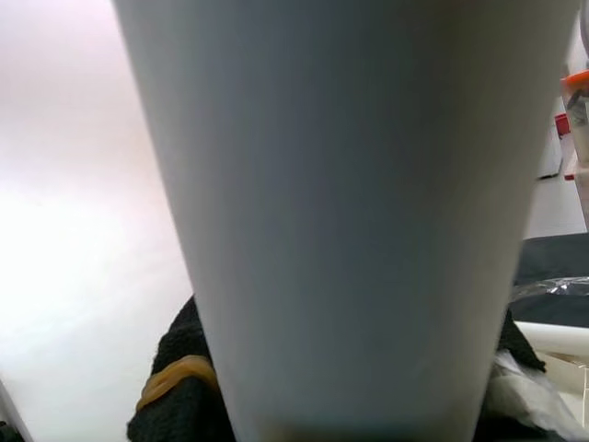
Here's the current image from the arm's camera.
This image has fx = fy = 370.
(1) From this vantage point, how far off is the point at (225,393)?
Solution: Somewhere near 6.6cm.
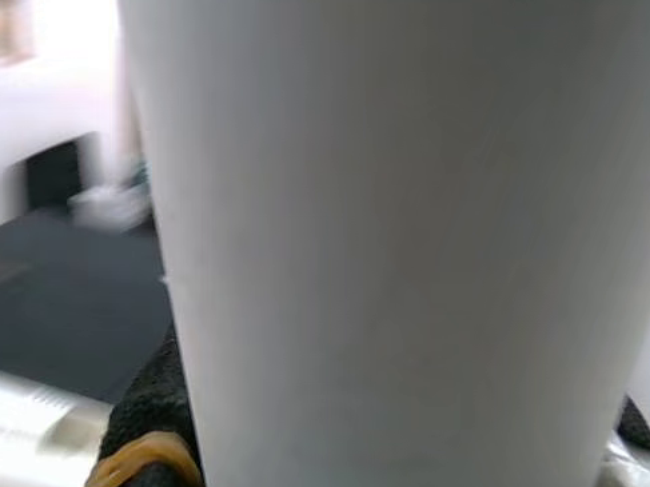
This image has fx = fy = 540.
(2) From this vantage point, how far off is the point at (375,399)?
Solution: Somewhere near 5.3cm.
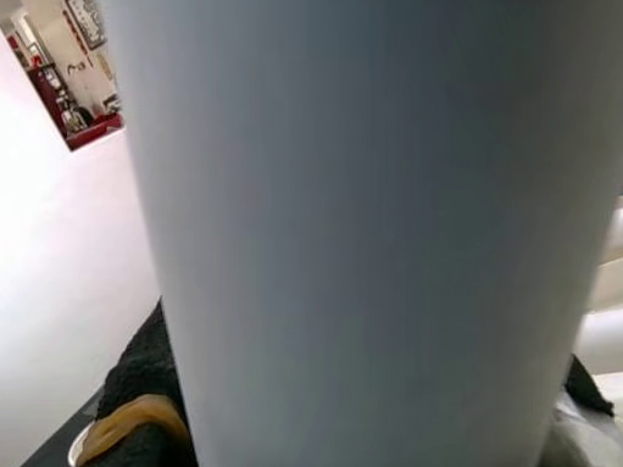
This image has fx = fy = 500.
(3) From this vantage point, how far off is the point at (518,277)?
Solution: Somewhere near 5.2cm.
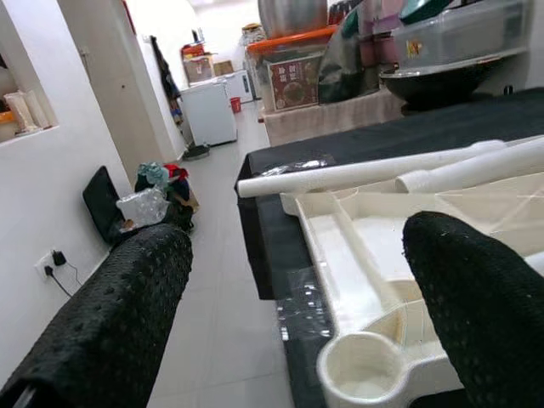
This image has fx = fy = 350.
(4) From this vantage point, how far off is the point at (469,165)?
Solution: Somewhere near 39.9cm.
